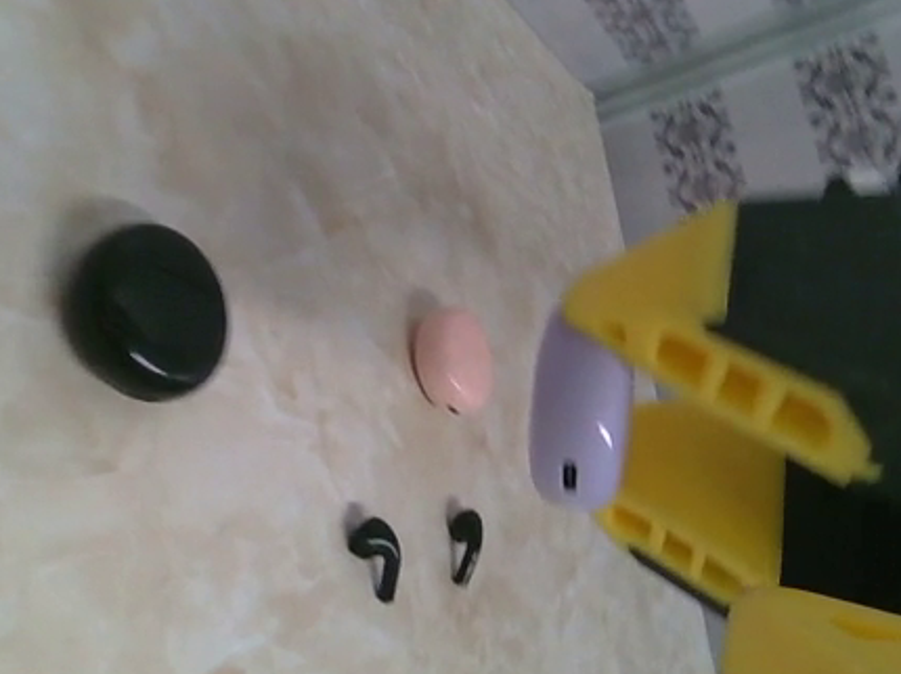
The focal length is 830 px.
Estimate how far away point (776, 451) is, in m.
0.210
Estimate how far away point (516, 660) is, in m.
0.380
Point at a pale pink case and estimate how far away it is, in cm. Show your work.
Position in the image: (453, 356)
Edges: (453, 308), (453, 411)
Apparent span = 411 - 308 = 103 px
Real span ~ 4.6 cm
Distance from the camera = focal length * real span / apparent span = 830 * 4.6 / 103 = 37.1 cm
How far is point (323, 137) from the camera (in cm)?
34.8
